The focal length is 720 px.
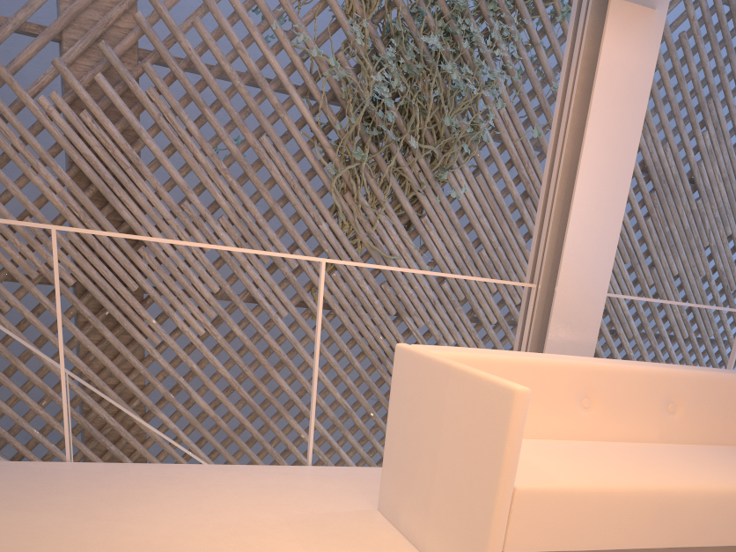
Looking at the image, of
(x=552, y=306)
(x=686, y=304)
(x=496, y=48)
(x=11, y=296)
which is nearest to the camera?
(x=552, y=306)

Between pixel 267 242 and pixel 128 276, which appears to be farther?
pixel 267 242

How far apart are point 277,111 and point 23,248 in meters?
1.08

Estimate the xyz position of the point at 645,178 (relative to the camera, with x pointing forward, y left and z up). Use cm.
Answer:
(411, -140, 46)

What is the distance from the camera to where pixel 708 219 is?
4.26 meters

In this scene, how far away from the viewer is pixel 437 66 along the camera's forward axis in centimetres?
358

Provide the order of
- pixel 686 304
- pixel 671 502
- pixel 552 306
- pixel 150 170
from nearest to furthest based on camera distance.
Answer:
pixel 671 502 < pixel 552 306 < pixel 686 304 < pixel 150 170

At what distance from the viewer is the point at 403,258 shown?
3.51 m

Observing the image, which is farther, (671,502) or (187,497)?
(187,497)

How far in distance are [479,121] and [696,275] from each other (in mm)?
1584

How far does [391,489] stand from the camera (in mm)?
1444

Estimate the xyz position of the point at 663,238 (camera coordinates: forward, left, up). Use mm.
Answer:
(4117, -1537, 183)

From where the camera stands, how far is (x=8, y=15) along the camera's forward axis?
429 centimetres

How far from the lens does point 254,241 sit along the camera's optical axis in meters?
3.20

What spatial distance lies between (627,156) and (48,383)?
3519 millimetres

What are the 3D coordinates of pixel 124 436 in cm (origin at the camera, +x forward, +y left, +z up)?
(299, 100, -62)

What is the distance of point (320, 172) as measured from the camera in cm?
331

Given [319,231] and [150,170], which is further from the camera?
[319,231]

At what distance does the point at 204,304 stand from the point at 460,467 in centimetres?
212

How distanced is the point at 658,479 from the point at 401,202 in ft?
7.88

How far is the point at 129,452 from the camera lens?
3.09 m

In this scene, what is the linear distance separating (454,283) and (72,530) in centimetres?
258

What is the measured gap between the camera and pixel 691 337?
429 centimetres
